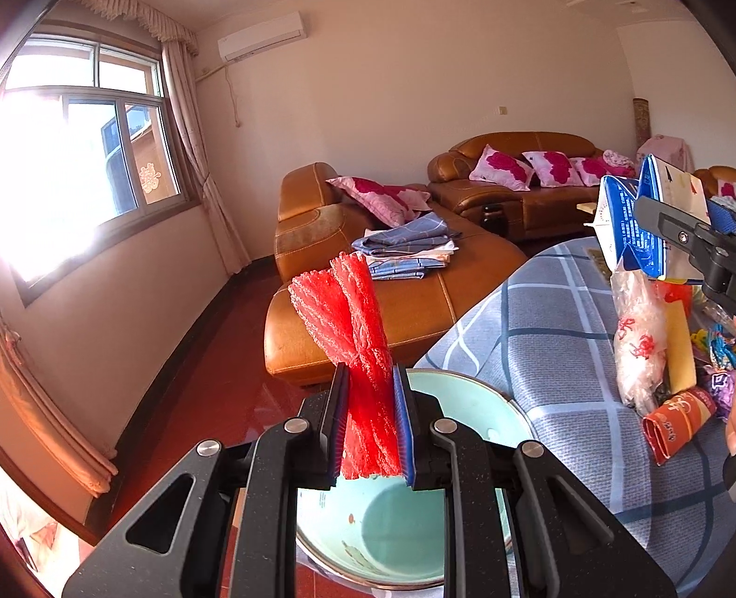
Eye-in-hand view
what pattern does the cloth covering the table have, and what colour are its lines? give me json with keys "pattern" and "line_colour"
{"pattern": "checked", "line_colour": "white"}
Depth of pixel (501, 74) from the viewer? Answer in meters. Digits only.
1.981
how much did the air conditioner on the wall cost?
i can't tell what it cost from a photo.
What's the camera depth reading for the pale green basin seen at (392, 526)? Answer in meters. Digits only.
0.304
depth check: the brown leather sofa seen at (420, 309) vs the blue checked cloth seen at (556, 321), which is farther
brown leather sofa
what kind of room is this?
a living room
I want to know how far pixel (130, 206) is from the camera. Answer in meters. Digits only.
1.297
